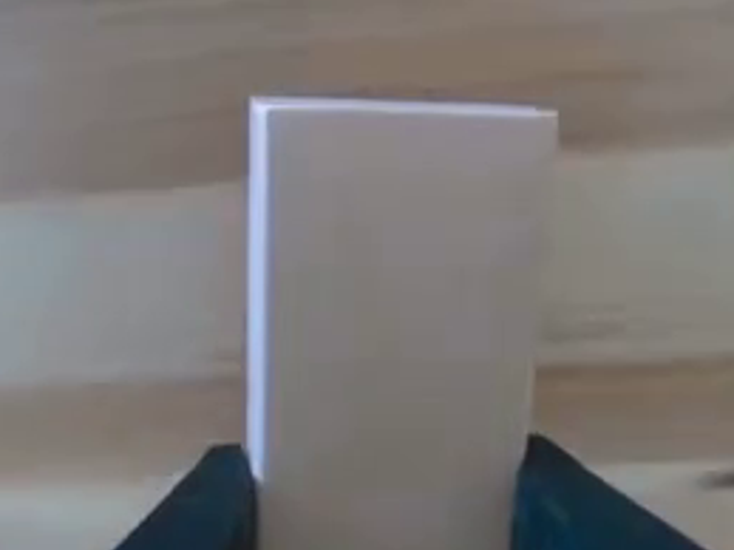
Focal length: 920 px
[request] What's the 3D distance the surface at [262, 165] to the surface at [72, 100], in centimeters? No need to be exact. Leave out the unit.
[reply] 4
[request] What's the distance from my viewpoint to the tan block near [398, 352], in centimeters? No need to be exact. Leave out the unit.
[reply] 10
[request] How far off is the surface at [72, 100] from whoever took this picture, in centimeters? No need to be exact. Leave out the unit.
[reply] 12
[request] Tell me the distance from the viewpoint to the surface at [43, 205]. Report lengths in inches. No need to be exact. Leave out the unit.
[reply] 5
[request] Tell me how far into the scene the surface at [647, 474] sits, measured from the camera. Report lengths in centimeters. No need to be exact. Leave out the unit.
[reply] 14
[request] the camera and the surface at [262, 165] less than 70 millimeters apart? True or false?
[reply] false
